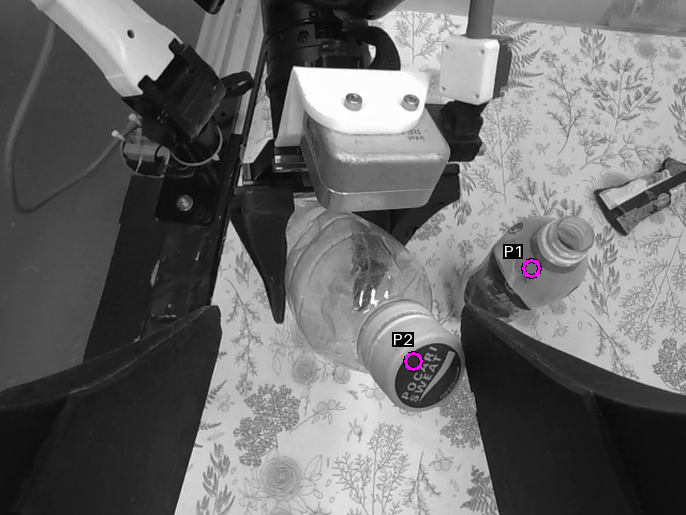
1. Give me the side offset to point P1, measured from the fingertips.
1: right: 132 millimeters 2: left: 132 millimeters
1: right: 132 millimeters
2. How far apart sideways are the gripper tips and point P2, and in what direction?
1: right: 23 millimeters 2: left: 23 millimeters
1: right: 23 millimeters
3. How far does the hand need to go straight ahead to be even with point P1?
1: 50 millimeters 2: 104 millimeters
2: 104 millimeters
